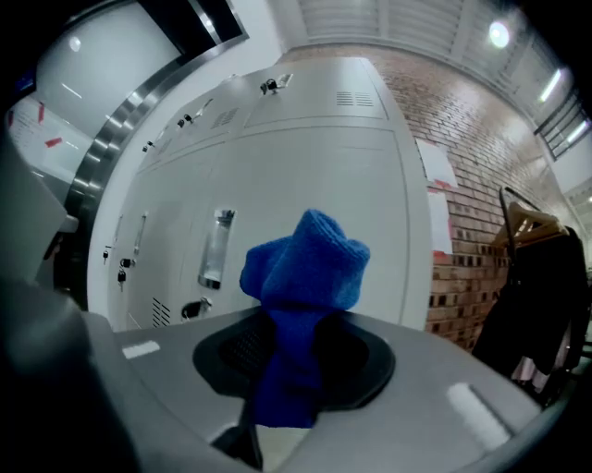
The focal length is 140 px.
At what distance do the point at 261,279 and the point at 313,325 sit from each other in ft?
0.17

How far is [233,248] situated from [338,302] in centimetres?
13.9

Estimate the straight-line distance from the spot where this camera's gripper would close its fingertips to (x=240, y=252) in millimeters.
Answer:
87

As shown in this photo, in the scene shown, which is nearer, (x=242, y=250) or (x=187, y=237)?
(x=242, y=250)

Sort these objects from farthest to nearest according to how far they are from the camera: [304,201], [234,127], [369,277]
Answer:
[234,127]
[304,201]
[369,277]

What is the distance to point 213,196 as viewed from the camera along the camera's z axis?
0.19 m

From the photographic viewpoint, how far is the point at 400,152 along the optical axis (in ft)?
0.48

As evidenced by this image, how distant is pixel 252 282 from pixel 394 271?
0.13 metres

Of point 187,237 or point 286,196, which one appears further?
point 187,237

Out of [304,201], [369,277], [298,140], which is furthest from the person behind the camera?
[298,140]

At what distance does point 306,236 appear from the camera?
2.79 inches

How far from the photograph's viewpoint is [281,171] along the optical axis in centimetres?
17.5

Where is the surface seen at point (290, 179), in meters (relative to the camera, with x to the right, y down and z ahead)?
(-0.008, -0.072, 0.168)

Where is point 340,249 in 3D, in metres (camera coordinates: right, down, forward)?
(0.020, 0.006, 0.062)

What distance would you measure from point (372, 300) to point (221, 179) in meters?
0.26

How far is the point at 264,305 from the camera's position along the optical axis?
0.09m

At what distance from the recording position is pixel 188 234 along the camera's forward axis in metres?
0.19

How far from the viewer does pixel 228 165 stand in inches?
7.94

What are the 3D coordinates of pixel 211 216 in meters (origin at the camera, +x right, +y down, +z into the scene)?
(-0.124, -0.029, 0.184)

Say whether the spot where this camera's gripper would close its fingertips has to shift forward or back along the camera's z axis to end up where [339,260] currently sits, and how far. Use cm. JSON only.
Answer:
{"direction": "back", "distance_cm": 4.3}

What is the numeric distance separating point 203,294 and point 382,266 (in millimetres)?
219

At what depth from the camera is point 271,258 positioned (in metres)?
0.10

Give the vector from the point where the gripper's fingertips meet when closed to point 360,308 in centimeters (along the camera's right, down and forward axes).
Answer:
(6.8, 1.6, 1.4)

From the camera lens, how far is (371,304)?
0.12 m

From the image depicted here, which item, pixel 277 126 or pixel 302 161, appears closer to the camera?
pixel 302 161

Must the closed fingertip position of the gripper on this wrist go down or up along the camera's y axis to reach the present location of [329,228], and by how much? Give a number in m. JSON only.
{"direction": "up", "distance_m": 0.057}

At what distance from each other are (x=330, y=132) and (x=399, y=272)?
20.4cm
